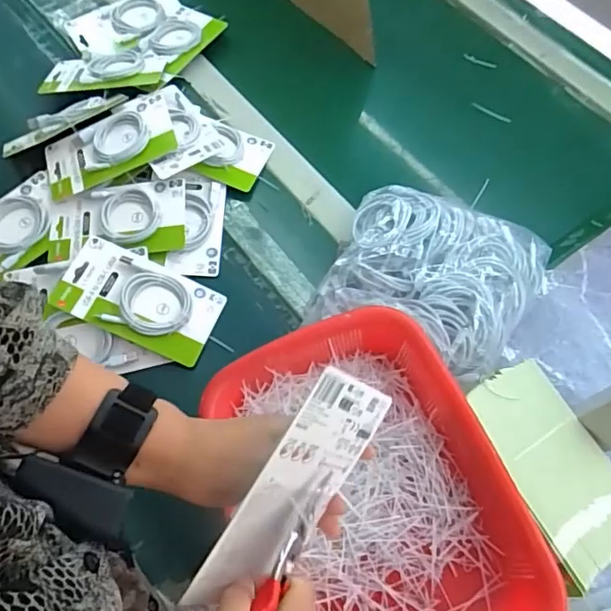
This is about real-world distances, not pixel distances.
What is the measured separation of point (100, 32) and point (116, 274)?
0.46m

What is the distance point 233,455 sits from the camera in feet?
1.22

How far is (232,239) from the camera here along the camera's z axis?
70.8 centimetres

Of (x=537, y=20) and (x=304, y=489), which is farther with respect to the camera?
(x=537, y=20)

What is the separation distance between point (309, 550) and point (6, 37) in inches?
35.31

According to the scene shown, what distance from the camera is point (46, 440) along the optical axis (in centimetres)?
34.4

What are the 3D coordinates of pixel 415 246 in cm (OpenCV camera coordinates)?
(12.7, -6.8, 62.5)

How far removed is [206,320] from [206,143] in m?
0.24

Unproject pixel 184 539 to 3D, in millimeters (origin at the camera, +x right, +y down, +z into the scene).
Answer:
(-127, 246, 569)

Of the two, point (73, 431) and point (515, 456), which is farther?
point (515, 456)

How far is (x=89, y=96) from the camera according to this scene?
0.78 meters

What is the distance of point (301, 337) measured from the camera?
0.56 meters

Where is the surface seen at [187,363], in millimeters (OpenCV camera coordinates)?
(-138, 67, 632)

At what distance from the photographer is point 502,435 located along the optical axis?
0.50 metres

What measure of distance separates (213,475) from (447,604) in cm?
29.3

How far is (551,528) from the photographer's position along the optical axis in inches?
18.40

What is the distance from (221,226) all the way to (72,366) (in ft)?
1.30

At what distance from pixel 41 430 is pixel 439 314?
15.85 inches

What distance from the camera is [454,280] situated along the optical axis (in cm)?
59.5

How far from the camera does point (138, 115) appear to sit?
721 millimetres

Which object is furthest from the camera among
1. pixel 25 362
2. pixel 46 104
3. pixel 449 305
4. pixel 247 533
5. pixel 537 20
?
pixel 537 20

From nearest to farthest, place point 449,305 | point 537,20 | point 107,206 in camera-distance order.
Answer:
point 449,305 → point 107,206 → point 537,20
